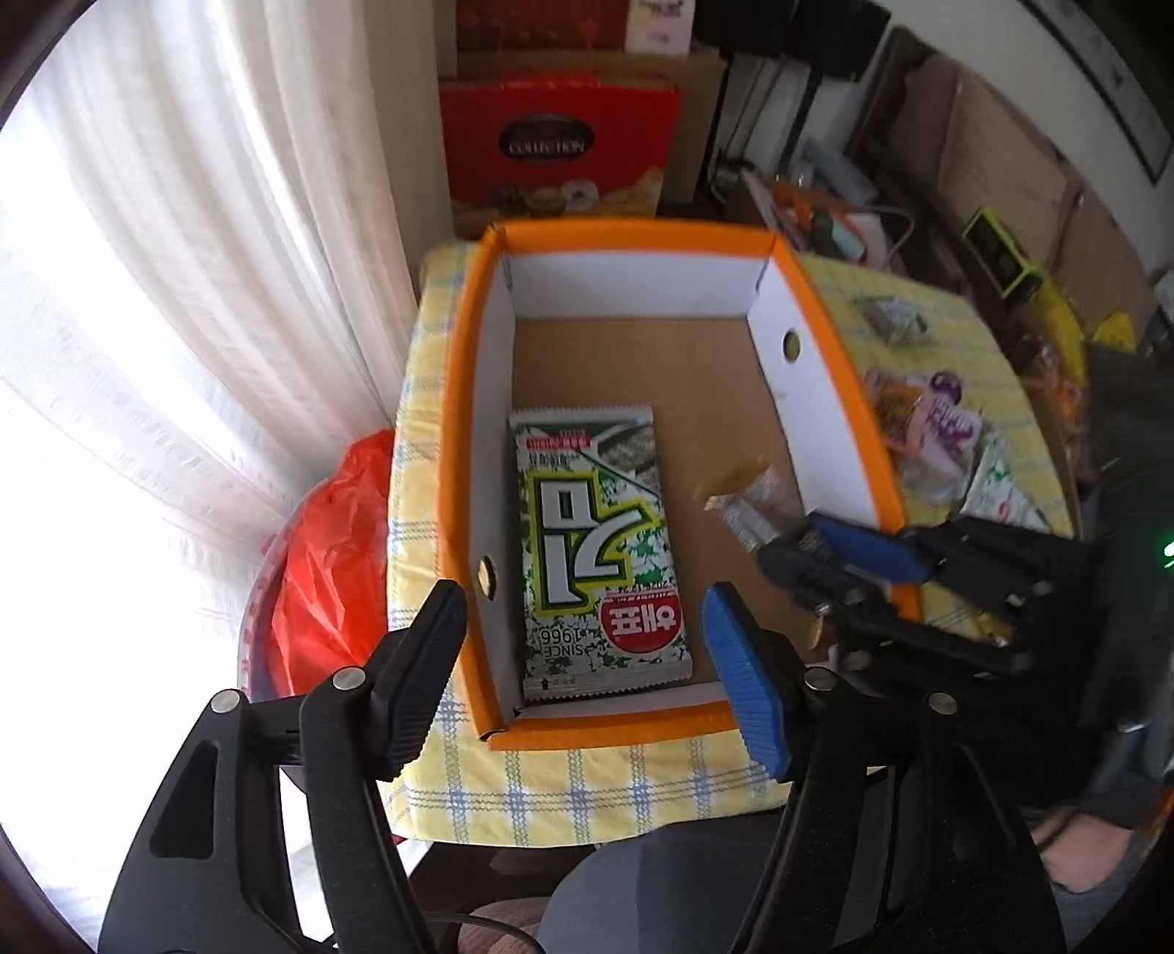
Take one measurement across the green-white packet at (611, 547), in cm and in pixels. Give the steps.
Physical size ≈ 6.8 cm
Opposite edges: (522, 556), (668, 542)
Apparent size = √((668 - 522)² + (556 - 542)²) = 147 px
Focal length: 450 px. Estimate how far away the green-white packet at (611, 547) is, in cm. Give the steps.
Distance from the camera = focal length × physical size / apparent size = 450 × 6.8 / 147 = 20.8 cm
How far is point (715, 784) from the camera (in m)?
0.17
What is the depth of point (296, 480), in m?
0.38
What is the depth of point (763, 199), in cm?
58.0
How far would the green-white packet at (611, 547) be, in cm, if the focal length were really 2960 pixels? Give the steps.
Distance from the camera = focal length × physical size / apparent size = 2960 × 6.8 / 147 = 136.9 cm
